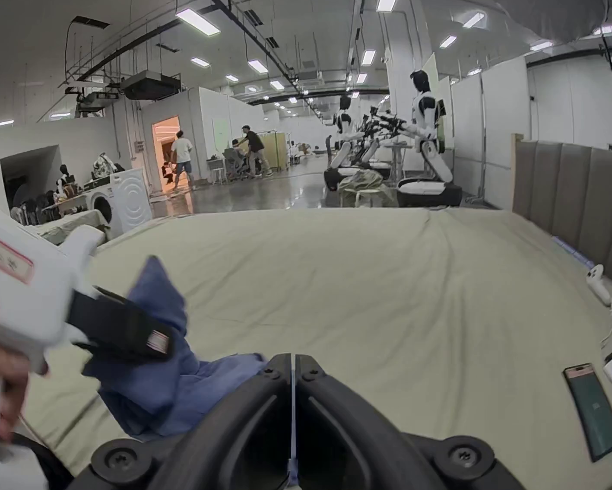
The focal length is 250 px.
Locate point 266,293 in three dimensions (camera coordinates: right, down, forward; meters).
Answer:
(-0.079, 0.098, 0.485)

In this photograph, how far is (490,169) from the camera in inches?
102.17

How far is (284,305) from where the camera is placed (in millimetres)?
446

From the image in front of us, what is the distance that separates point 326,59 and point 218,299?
945.5 cm

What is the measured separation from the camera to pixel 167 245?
82.3cm

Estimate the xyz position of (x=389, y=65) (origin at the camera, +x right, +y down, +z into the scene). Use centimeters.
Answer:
(217.9, -452.5, 496.4)

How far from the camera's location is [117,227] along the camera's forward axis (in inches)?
90.23

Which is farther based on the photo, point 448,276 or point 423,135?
point 423,135

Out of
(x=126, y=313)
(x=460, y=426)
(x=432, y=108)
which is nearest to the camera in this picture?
(x=126, y=313)

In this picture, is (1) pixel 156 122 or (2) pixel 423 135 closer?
(2) pixel 423 135

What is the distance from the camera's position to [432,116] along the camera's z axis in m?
2.04

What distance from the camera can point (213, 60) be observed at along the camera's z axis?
6637 millimetres

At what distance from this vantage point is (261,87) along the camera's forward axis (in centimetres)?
724.5

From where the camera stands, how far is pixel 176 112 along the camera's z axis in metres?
6.40

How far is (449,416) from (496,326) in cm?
20.9

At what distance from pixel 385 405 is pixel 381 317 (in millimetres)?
169

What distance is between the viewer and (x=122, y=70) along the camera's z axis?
4878 mm

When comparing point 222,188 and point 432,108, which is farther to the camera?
point 222,188

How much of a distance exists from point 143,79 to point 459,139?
7383mm

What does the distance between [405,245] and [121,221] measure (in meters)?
2.87

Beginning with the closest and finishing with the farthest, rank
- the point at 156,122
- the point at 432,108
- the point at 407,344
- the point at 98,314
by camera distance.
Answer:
the point at 98,314 → the point at 407,344 → the point at 432,108 → the point at 156,122

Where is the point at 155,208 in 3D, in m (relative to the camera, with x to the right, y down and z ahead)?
(-3.242, -0.812, 4.648)

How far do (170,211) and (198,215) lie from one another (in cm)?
355.7
